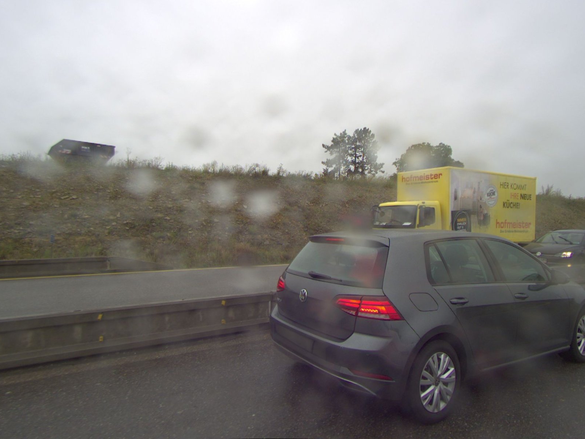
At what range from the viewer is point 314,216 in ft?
86.4

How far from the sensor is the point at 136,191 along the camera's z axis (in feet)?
70.9

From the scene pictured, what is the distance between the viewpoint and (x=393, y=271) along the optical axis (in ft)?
9.20

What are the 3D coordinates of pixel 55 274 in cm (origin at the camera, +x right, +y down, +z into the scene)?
(-668, 150, 981)

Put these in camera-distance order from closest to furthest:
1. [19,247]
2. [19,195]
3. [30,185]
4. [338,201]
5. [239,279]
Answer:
[239,279], [19,247], [19,195], [30,185], [338,201]

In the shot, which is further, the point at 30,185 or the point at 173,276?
the point at 30,185

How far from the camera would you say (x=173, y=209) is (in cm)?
2089

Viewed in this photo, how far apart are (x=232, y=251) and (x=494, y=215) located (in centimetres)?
1147

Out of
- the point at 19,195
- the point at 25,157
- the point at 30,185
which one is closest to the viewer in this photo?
the point at 19,195

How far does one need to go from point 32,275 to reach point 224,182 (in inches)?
704

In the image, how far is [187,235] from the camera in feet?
63.5

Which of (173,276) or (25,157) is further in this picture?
(25,157)

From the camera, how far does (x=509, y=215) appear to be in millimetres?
16376

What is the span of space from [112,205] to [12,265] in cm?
1034

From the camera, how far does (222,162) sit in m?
29.4

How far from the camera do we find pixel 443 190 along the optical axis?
49.4ft

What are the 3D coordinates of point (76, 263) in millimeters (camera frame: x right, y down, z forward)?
(-6392, 1258, 10353)

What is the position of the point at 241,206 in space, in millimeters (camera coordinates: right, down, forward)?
(-3438, -859, 24009)

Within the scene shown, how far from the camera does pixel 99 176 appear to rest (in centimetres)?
2203

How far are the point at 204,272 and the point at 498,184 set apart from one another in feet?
42.3

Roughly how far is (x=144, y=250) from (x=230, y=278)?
7.70m

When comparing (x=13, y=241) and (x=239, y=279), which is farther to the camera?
(x=13, y=241)

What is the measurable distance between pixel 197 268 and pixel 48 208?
11362 mm
